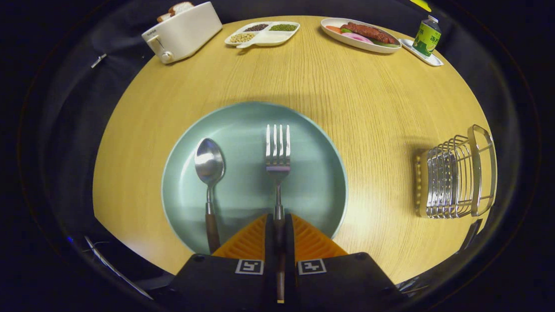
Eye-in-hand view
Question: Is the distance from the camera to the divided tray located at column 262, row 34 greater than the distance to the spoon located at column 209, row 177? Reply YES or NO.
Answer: YES

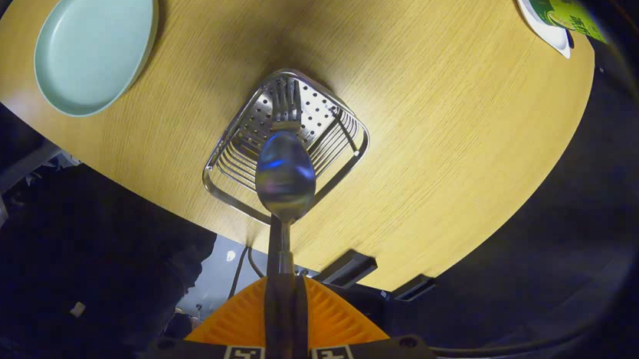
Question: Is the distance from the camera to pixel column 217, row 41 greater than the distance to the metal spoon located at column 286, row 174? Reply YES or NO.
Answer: YES

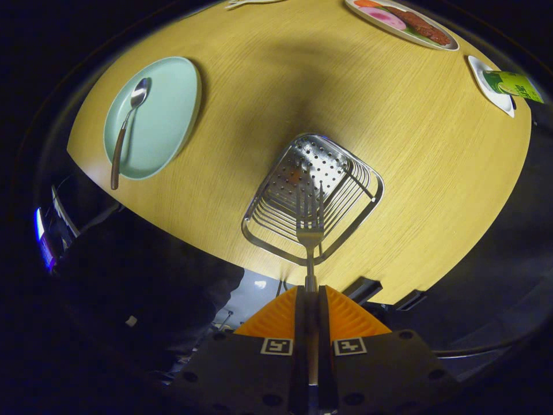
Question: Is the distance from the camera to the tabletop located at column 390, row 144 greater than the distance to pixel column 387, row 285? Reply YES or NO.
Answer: NO

